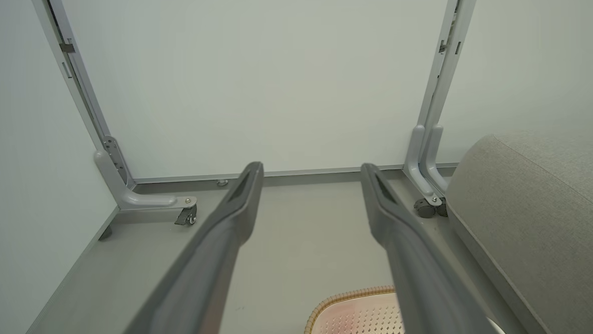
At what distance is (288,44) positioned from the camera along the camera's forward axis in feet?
2.06

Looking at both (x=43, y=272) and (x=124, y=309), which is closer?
(x=43, y=272)

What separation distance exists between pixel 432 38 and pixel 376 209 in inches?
30.07

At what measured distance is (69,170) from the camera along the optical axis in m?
0.53

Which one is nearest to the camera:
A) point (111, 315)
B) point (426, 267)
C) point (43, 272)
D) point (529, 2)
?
point (426, 267)

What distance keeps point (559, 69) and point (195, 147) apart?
3.987ft

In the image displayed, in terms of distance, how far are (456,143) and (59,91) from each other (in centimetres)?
113.6

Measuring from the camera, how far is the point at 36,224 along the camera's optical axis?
0.45m

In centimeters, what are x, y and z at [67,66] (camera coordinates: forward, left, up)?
(51.6, 49.9, 21.8)

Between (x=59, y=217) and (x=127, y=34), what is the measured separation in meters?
0.44

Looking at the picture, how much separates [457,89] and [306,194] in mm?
596

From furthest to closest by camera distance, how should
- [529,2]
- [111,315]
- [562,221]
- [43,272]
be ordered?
[529,2]
[111,315]
[43,272]
[562,221]

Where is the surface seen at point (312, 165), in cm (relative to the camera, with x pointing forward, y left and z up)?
(84.4, -5.9, 0.8)

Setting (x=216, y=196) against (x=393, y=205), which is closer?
(x=393, y=205)

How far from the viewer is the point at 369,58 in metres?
0.66

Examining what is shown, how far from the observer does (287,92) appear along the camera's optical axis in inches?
27.42

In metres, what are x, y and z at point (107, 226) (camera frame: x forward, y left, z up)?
(0.654, 0.498, -0.158)

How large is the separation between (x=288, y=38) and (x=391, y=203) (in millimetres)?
638

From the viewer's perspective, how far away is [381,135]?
80.4 centimetres

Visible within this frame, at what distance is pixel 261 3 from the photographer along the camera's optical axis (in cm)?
56.9

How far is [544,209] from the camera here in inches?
15.81

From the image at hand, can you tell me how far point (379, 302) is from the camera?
1.435 ft
